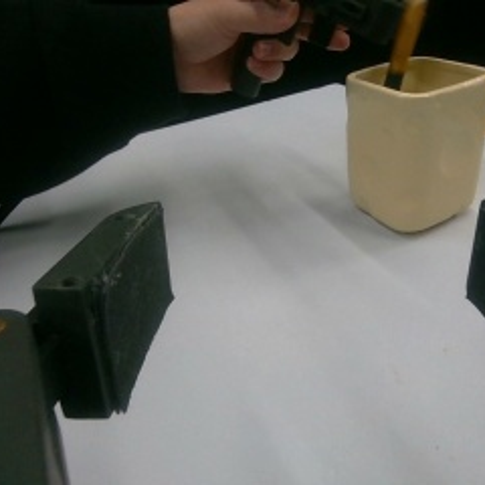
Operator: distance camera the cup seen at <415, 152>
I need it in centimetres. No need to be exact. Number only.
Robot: 30
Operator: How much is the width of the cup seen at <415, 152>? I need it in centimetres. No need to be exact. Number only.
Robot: 10
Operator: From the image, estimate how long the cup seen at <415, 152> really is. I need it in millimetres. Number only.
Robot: 139
